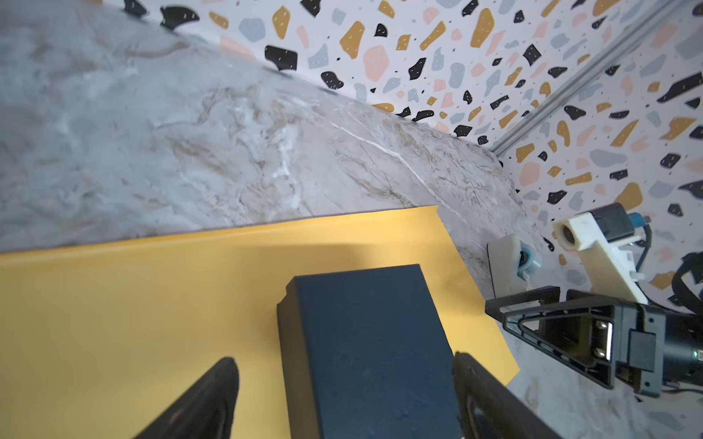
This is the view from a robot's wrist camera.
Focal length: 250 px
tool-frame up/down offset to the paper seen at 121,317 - 1.9 inches down.
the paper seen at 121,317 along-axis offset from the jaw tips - 2.8 inches.
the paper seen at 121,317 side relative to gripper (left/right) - Left.
